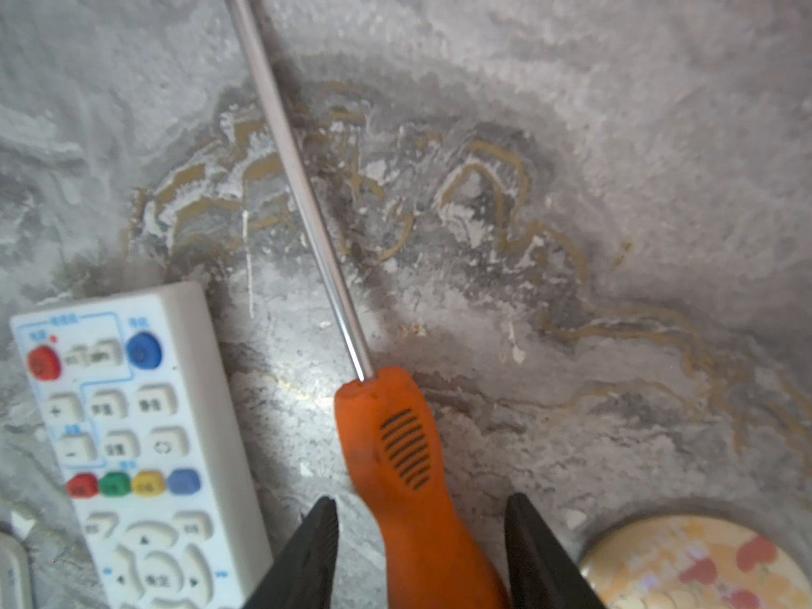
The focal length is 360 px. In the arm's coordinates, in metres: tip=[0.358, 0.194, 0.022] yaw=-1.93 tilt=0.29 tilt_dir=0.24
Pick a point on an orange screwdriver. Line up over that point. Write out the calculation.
Orange screwdriver: at (444, 582)
Where the gripper would land: (415, 515)
Error right in the image ≈ 0.009 m
Error up in the image ≈ 0.002 m
Image right, in the arm's axes = (cos(yaw), sin(yaw)) = (cos(-1.93), sin(-1.93)) = (-0.352, -0.936)
Image up, in the arm's axes = (-sin(yaw), cos(yaw)) = (0.936, -0.352)
Move = error right · image right + error up · image up = 0.009 · (-0.352, -0.936) + 0.002 · (0.936, -0.352) = (-0.001, -0.009) m
Target = tip + move = (0.358, 0.194) + (-0.001, -0.009) = (0.357, 0.185) m
Distance to move = √((-0.001)² + (-0.009)²) = 0.009 m
Lined up before moving (within 0.02 m)? 0.009 < 0.02, so yes
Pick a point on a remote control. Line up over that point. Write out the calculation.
Remote control: at (119, 356)
Where the gripper would land: (415, 515)
Error right in the image ≈ -0.070 m
Error up in the image ≈ 0.042 m
Image right, in the arm's axes = (cos(yaw), sin(yaw)) = (cos(-1.93), sin(-1.93)) = (-0.352, -0.936)
Image up, in the arm's axes = (-sin(yaw), cos(yaw)) = (0.936, -0.352)
Move = error right · image right + error up · image up = -0.070 · (-0.352, -0.936) + 0.042 · (0.936, -0.352) = (0.064, 0.051) m
Target = tip + move = (0.358, 0.194) + (0.064, 0.051) = (0.422, 0.245) m
Distance to move = √(0.064² + 0.051²) = 0.082 m
Lined up before moving (within 0.02 m)? 0.082 ≥ 0.02, so no
